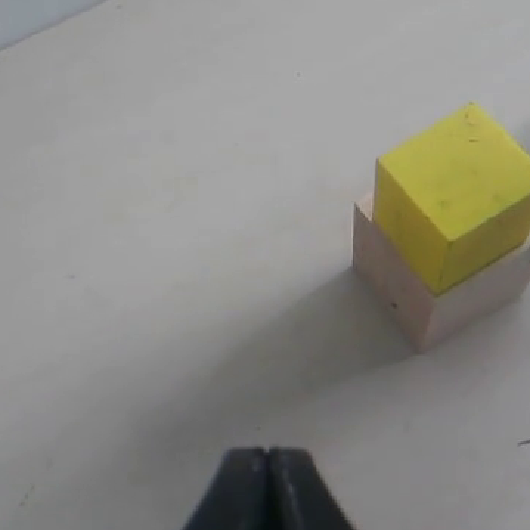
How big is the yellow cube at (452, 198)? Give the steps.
Real span ≈ 8.1 cm
Endpoints: (389, 239), (526, 153)
Apparent span = sqrt((526 - 389)^2 + (239 - 153)^2) = 162 px
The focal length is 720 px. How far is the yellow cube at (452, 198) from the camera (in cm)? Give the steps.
Depth = focal length * real span / apparent span = 720 * 8.1 / 162 = 36.0 cm
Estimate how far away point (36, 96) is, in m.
0.576
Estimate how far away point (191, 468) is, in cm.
44.4
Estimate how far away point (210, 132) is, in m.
0.547
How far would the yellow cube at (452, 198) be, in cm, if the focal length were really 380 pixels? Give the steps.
Depth = focal length * real span / apparent span = 380 * 8.1 / 162 = 19.0 cm
